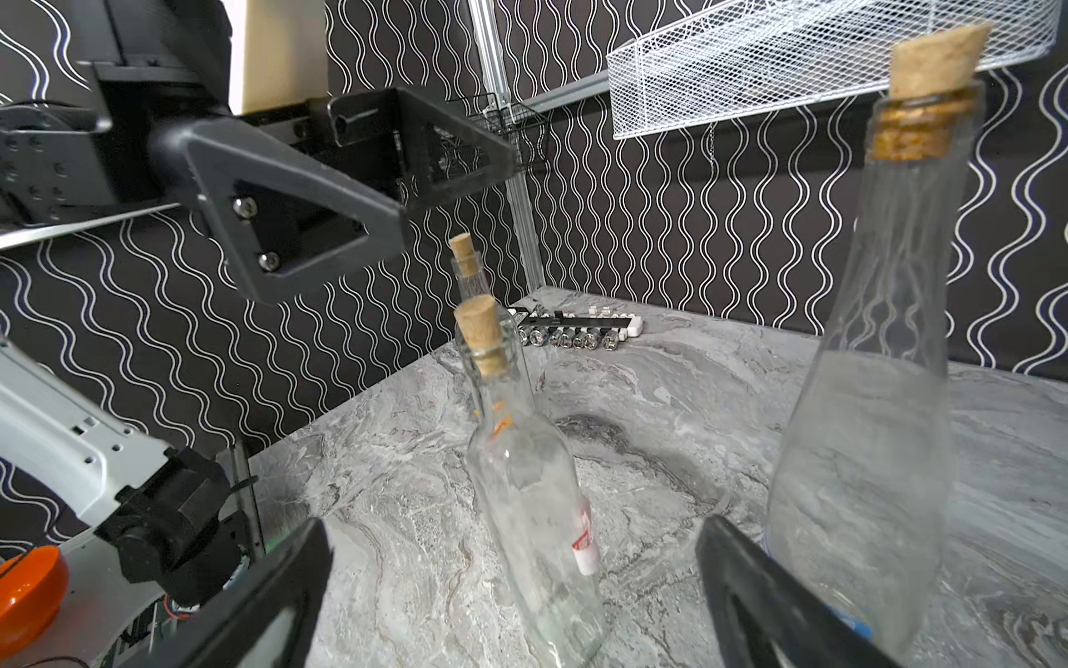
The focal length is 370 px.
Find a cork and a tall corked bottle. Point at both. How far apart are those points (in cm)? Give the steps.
Cork: pixel (476, 314), depth ≈ 18.0 cm
Tall corked bottle: pixel (865, 469), depth ≈ 17.3 cm
Offset across the image ≈ 19.4 cm
Depth offset = 18.0 - 17.3 = 0.7 cm
Distance = √(offset across the image² + depth offset²) = √(19.4² + 0.7²) = 19.4 cm
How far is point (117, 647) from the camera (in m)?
0.377
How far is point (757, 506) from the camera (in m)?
0.358
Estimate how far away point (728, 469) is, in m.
0.400
